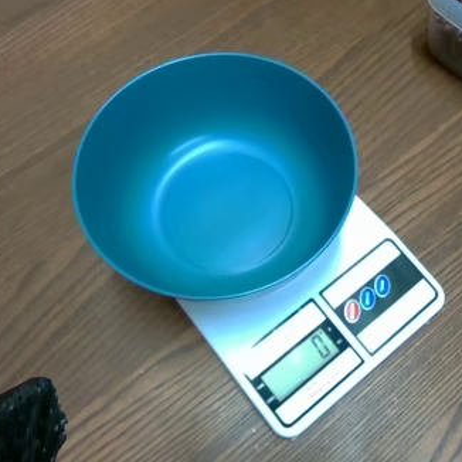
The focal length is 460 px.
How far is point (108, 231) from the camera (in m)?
0.281
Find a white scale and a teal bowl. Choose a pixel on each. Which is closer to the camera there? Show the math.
White scale: pixel (302, 337), depth ≈ 31.0 cm
Teal bowl: pixel (217, 167), depth ≈ 34.2 cm
Comparison: 31.0 < 34.2
Closer to the camera: white scale
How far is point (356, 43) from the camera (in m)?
0.442
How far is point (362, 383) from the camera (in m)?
0.318
